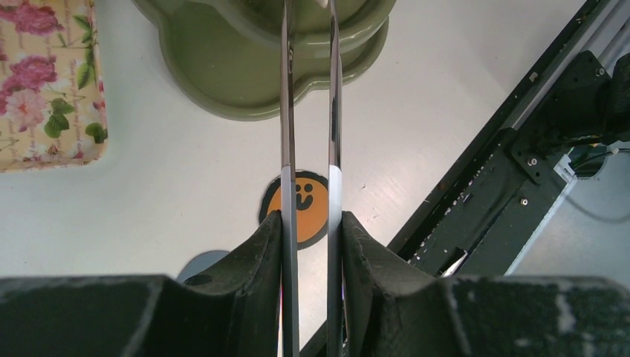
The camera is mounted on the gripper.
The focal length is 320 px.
1. How far does the hand have to reach forward to get level with the floral tray seen at (53, 119)? Tell me briefly.
Roughly 15.1 cm.
2. The floral tray seen at (53, 119) - right of the hand or not?
Nope
